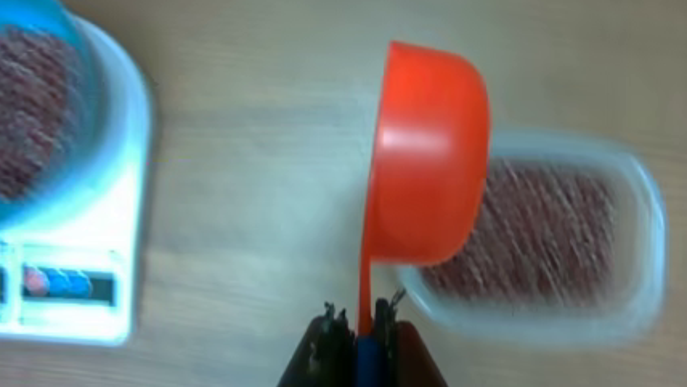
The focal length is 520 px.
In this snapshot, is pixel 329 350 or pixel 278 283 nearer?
pixel 329 350

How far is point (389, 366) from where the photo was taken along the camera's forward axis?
0.249ft

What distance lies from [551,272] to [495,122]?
11.4cm

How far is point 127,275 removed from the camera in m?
0.368

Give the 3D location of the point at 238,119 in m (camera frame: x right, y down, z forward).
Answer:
(-0.076, -0.055, 0.385)

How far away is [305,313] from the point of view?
382 mm

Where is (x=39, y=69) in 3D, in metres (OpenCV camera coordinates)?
(-0.196, -0.080, 0.343)

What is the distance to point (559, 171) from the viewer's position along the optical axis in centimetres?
33.7

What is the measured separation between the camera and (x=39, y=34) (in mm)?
344

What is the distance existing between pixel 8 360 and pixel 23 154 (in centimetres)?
15.1

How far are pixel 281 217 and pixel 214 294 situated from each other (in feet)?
0.237

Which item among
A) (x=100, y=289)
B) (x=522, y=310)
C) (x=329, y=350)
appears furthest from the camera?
(x=100, y=289)

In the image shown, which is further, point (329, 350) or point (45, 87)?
point (45, 87)

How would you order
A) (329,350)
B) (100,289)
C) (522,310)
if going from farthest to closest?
1. (100,289)
2. (522,310)
3. (329,350)

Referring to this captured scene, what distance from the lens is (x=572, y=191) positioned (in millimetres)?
341

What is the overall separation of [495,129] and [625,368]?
199 mm

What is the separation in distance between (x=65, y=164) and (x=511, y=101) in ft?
0.968

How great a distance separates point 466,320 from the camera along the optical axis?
13.60 inches

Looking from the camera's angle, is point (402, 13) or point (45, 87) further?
point (402, 13)

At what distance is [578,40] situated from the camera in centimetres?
37.8

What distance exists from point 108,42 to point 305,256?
20.3cm

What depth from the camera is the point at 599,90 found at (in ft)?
1.237

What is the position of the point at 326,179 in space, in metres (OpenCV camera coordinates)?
(-0.012, -0.011, 0.383)
